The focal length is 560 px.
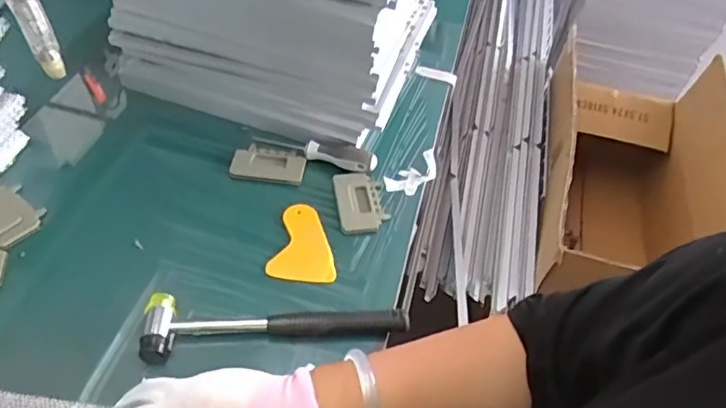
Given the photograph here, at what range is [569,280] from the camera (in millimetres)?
703

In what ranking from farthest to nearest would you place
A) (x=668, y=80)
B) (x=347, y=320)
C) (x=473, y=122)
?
(x=668, y=80), (x=473, y=122), (x=347, y=320)

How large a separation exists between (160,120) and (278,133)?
190mm

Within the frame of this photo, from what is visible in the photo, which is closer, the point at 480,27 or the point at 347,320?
the point at 347,320

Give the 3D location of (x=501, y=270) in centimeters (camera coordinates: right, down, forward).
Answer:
(19.9, 9.6, 79.6)

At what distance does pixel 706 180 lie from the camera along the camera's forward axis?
3.639 feet

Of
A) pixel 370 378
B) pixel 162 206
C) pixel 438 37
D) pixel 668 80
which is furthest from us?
pixel 668 80

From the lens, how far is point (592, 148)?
1.080m

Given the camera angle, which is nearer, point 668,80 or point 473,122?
point 473,122

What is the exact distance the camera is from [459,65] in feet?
3.783

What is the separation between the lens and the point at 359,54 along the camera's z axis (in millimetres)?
572

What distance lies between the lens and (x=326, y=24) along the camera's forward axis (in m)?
0.550

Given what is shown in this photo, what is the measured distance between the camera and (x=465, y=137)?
978 millimetres

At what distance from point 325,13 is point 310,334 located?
0.309 m

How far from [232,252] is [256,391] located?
50.5 cm

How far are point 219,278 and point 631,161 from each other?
81.3cm

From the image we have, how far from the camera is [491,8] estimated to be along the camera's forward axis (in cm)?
131.8

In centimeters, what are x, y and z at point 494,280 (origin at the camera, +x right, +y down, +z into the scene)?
(18.8, 10.8, 79.2)

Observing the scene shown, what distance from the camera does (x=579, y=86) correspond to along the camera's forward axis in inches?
44.08

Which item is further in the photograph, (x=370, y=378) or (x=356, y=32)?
(x=356, y=32)

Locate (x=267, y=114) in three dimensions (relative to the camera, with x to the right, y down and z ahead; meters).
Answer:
(-0.120, -0.112, 0.695)

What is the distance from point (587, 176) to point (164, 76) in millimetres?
819

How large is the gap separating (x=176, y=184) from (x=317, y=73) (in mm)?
326
